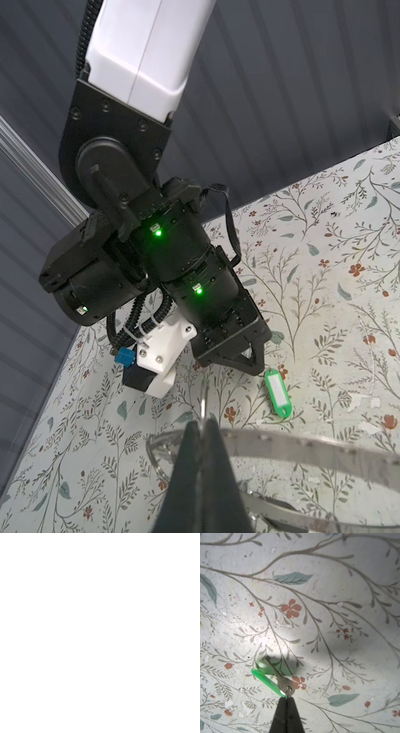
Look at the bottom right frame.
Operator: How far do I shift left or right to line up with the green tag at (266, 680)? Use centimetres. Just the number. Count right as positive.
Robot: -2.0
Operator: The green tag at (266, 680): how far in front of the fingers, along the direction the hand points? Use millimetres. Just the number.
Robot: 33
